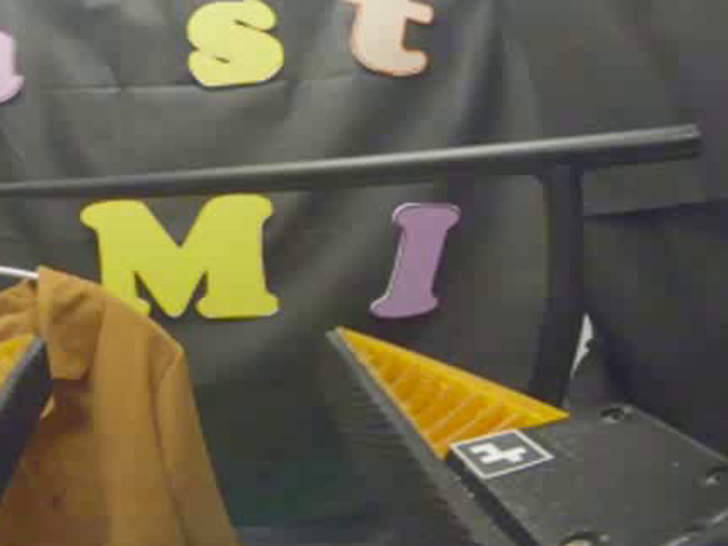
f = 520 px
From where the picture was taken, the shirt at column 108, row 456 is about forty centimetres away.
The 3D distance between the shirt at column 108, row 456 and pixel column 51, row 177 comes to sixty-eight centimetres.
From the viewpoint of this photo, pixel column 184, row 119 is eighty-eight centimetres away.
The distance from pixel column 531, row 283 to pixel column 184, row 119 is eighty-one centimetres.
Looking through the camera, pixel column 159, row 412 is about forty-three centimetres away.
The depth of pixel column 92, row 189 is twenty-seven centimetres.
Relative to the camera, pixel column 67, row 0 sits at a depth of seventy-six centimetres.
